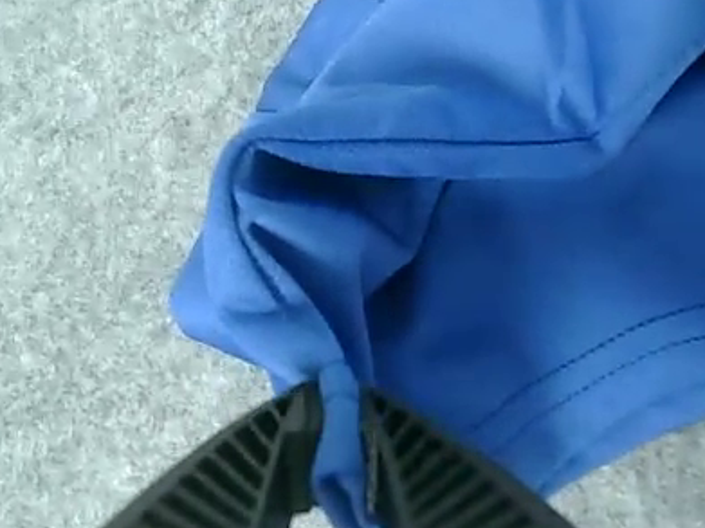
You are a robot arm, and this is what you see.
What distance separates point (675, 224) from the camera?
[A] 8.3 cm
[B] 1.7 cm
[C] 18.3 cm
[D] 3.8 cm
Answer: C
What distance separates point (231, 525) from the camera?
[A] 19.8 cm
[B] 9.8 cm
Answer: B
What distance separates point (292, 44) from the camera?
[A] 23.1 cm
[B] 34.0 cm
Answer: A
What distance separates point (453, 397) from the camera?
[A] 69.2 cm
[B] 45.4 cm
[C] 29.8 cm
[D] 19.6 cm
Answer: D
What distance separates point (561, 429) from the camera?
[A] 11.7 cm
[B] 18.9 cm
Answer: B
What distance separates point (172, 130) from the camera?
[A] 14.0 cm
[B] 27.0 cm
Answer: B
